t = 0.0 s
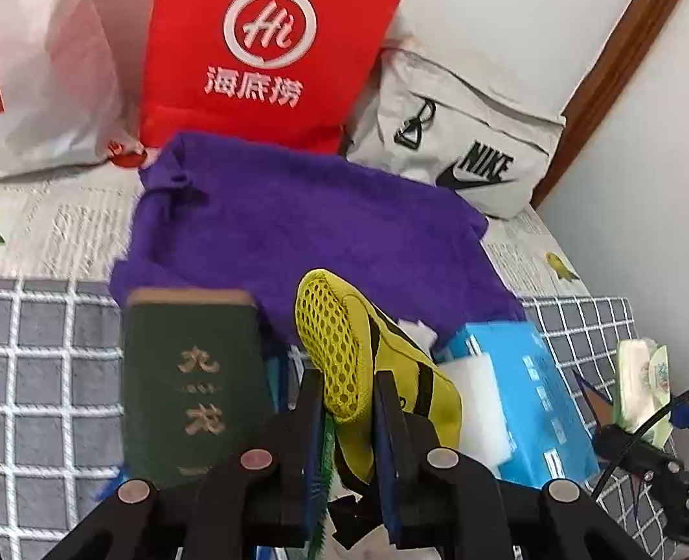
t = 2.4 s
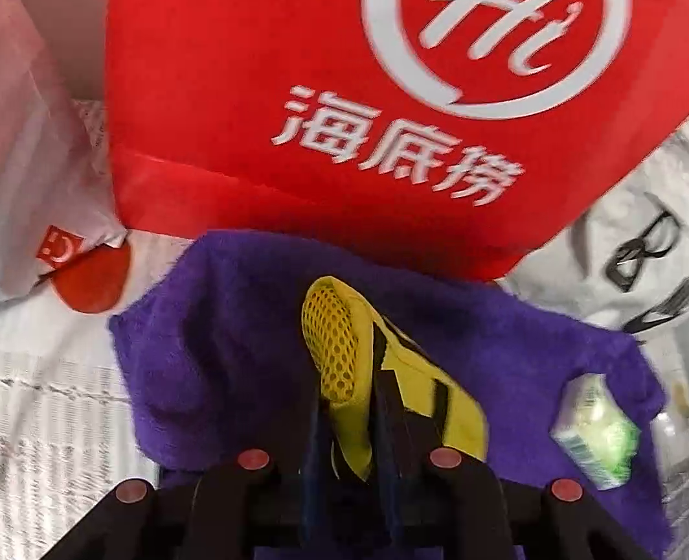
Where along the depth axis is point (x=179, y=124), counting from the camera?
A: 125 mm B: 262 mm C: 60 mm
A
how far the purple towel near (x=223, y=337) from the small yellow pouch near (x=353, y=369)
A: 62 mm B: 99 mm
A
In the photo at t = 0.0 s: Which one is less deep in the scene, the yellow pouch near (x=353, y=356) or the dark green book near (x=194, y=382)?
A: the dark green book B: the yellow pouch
B
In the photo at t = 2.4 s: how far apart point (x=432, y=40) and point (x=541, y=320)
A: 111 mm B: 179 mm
B
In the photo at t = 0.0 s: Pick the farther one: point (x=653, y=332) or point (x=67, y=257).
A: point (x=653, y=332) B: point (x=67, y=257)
A
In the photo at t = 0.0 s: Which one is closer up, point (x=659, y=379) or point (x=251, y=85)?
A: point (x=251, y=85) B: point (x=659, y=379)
B
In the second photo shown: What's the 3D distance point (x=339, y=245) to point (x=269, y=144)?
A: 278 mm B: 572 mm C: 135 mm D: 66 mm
D
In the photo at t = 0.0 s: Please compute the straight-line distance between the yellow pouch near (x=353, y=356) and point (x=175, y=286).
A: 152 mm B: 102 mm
A
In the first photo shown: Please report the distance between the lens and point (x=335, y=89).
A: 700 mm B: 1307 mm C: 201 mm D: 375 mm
D
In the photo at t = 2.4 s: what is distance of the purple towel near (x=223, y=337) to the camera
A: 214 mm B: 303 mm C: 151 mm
C
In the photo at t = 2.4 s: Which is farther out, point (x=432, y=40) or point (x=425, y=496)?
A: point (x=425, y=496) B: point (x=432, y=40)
B
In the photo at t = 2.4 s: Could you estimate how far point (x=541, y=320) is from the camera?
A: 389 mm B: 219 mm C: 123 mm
B
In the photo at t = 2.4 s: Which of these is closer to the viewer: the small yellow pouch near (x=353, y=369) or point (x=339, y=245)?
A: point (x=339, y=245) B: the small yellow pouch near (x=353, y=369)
B
